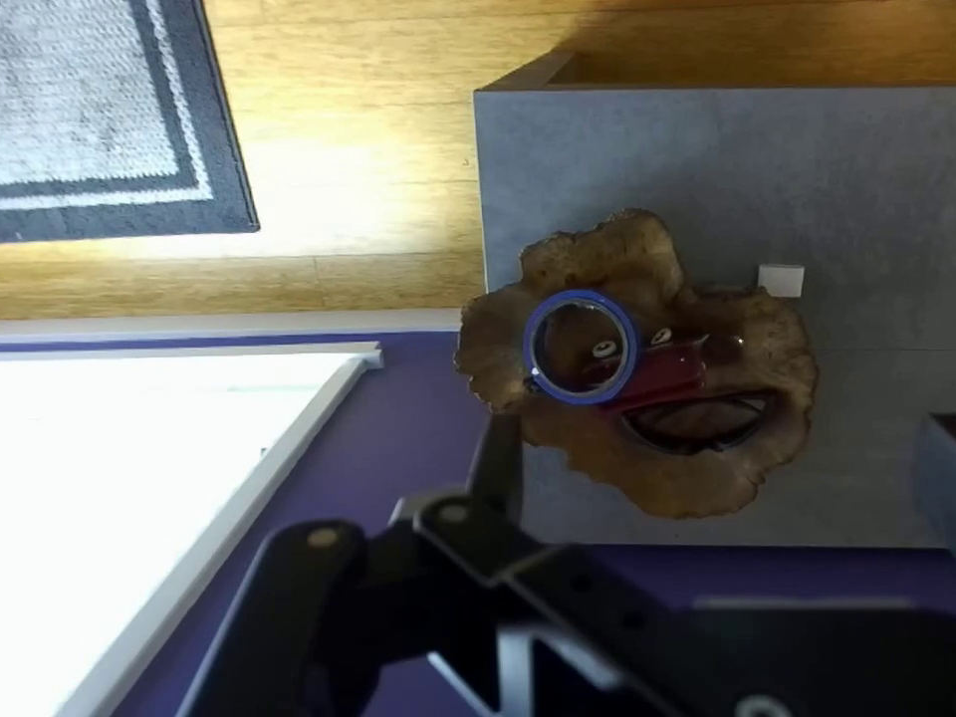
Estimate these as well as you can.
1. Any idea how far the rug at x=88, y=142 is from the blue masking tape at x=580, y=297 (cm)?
131.5 centimetres
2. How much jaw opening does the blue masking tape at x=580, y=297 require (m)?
0.097 metres
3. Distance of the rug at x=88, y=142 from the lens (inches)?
55.8 inches
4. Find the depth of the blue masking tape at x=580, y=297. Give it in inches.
23.2 inches
